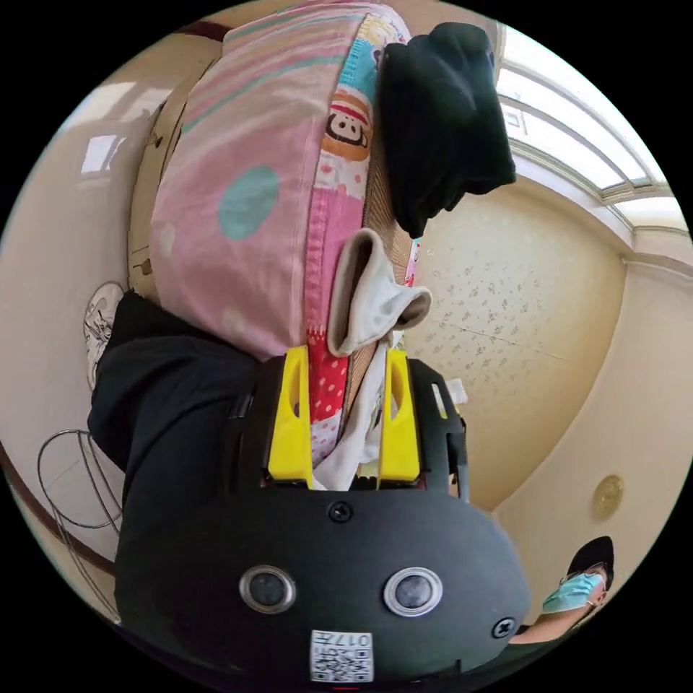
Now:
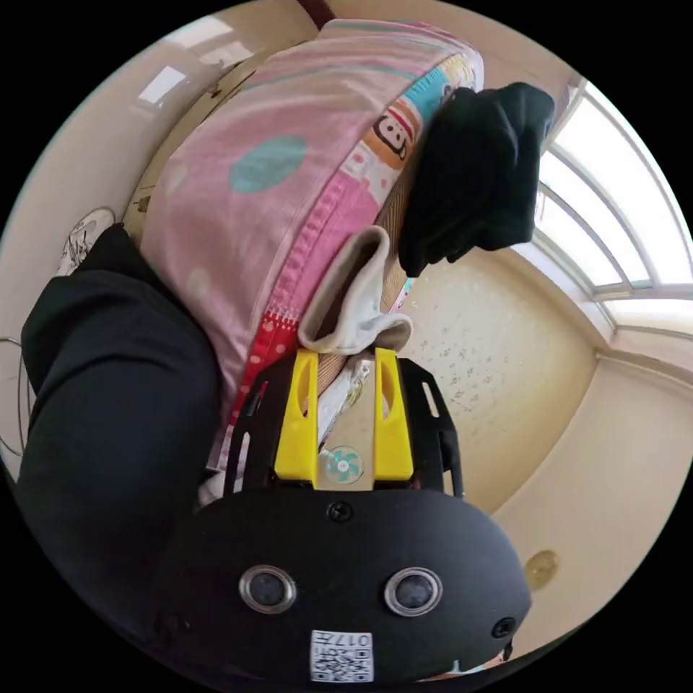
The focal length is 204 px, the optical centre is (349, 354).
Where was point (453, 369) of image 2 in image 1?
[487, 306]
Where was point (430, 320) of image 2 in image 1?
[450, 263]
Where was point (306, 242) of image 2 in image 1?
[315, 264]
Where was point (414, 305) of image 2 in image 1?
[430, 254]
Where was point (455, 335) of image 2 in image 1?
[479, 271]
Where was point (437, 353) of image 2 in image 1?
[466, 294]
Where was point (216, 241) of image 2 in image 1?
[235, 284]
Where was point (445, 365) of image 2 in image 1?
[477, 304]
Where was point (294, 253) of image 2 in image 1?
[309, 276]
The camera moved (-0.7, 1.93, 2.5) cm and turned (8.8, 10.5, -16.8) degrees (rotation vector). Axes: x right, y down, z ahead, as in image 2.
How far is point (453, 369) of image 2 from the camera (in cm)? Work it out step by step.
Match in image 1: (487, 306)
Lens distortion: too large to triangulate
Depth by eye ≈ 161.8 cm
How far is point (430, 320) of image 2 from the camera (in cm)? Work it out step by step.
Match in image 1: (450, 263)
Lens distortion: too large to triangulate
Depth by eye ≈ 159.3 cm
